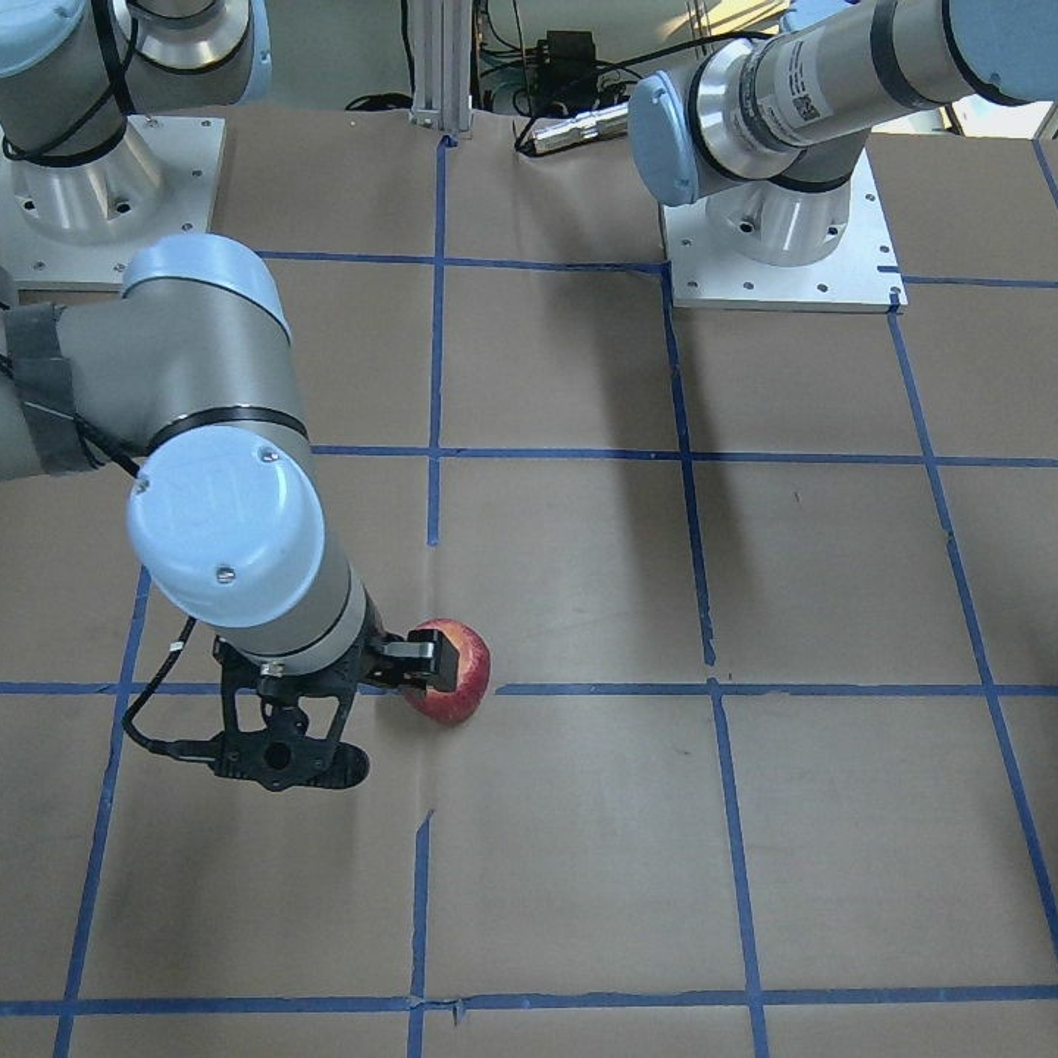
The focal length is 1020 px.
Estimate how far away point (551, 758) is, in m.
0.83
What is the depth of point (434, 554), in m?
0.91
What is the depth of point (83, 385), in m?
0.46
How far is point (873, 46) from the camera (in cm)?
68.8
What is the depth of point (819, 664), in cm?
87.9
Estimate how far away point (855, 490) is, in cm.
97.6
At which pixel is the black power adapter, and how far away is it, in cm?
(565, 68), 222.0 cm
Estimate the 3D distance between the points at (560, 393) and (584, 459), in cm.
7.9
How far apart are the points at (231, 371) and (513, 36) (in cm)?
211.1
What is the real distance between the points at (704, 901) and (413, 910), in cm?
22.0
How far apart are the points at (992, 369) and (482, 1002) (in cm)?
78.7
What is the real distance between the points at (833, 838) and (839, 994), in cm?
11.3
